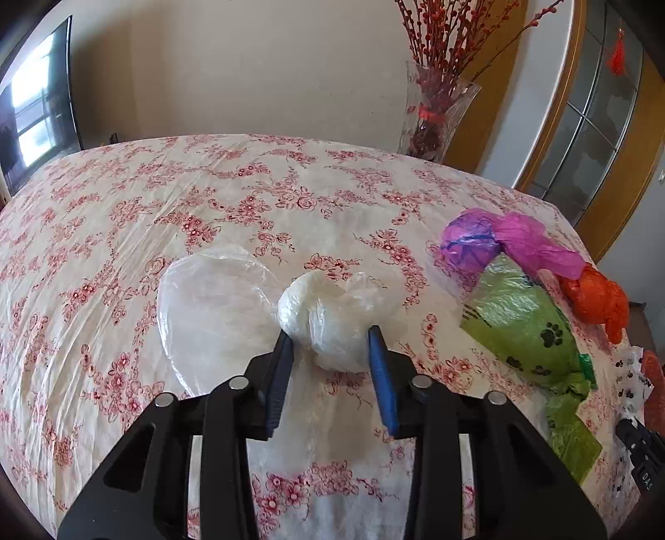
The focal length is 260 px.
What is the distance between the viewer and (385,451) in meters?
0.100

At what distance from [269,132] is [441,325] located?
75.3 centimetres

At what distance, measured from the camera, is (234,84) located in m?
0.565

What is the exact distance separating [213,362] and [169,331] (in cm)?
3.4

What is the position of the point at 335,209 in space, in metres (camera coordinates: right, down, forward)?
(0.003, -0.052, 0.216)

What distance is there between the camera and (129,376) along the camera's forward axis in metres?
0.100

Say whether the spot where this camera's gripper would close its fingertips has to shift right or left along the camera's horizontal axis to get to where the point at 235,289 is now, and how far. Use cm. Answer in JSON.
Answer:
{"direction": "left", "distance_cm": 5.4}

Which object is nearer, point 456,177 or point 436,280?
point 436,280

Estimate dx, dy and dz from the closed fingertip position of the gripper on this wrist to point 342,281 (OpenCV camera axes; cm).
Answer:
(0.7, -2.8, 3.5)

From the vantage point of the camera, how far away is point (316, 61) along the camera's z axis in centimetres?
52.2

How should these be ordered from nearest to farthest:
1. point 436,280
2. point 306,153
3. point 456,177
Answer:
point 436,280, point 306,153, point 456,177

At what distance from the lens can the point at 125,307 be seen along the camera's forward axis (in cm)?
12.7

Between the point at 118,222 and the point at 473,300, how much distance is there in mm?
300

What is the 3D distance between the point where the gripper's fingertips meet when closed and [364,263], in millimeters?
66

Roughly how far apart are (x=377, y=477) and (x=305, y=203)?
0.206 m

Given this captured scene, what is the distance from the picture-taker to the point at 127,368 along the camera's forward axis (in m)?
0.103

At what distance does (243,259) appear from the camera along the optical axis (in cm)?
15.0

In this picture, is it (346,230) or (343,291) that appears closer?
(343,291)

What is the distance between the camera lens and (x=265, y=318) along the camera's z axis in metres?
0.129

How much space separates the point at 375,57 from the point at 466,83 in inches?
13.85

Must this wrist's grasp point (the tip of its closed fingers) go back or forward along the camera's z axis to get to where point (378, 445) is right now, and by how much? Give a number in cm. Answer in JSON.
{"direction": "back", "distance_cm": 2.9}

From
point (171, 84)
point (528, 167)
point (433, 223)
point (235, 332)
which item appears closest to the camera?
point (235, 332)

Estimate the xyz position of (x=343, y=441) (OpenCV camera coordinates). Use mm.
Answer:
(6, 82, 102)

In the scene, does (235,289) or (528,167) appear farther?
(528,167)

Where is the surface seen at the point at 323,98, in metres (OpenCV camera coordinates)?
(-0.024, -0.485, 0.608)

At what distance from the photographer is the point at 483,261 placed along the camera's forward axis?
15.0cm

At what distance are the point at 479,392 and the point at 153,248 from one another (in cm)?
24.6
